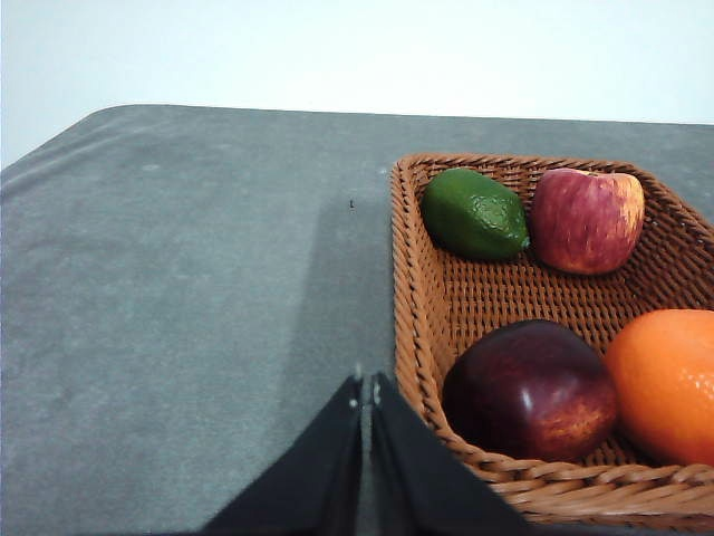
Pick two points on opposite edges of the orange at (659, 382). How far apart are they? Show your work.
True size ≈ 6.4 cm
Endpoints: (659, 310), (659, 456)
Apparent size = 456 - 310 = 146 px
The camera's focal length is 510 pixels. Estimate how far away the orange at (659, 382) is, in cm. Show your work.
Depth = focal length * true size / apparent size = 510 * 6.4 / 146 = 22.4 cm
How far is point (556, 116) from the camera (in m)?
0.705
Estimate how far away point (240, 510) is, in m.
0.073
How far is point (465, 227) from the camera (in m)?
0.349
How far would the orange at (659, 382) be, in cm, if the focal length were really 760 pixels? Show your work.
Depth = focal length * true size / apparent size = 760 * 6.4 / 146 = 33.3 cm
